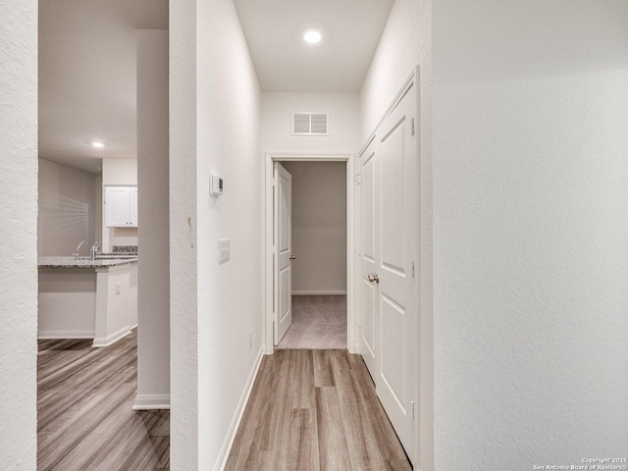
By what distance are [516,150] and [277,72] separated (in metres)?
2.22

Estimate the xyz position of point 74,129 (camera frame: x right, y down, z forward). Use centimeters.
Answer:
(-339, -151, 466)

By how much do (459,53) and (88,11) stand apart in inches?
93.0

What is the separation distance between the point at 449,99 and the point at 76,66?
322cm

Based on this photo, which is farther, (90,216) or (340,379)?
(90,216)

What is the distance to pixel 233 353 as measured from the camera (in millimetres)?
2027

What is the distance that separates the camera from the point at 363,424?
2.09 meters

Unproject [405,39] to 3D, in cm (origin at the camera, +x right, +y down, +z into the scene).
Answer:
(50, -107, 180)

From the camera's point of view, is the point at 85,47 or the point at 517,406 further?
the point at 85,47

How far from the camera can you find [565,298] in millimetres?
1496

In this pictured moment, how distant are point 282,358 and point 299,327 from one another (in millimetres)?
1035

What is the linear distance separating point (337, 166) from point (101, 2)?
4.83 metres

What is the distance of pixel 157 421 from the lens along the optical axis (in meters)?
2.18

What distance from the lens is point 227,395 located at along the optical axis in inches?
73.1

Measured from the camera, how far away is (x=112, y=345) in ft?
11.9

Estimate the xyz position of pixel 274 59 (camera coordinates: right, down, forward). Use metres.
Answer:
(-0.33, -1.47, 2.75)

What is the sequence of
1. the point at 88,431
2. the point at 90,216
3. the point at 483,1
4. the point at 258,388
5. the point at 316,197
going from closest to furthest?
the point at 483,1 → the point at 88,431 → the point at 258,388 → the point at 316,197 → the point at 90,216

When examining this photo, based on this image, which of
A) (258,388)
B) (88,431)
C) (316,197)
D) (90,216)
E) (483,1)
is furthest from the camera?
(90,216)

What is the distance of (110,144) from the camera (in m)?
5.40

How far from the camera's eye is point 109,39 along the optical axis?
2523 mm

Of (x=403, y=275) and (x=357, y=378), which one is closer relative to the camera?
(x=403, y=275)

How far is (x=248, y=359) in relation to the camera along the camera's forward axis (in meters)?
2.57

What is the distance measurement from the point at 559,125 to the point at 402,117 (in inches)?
28.7
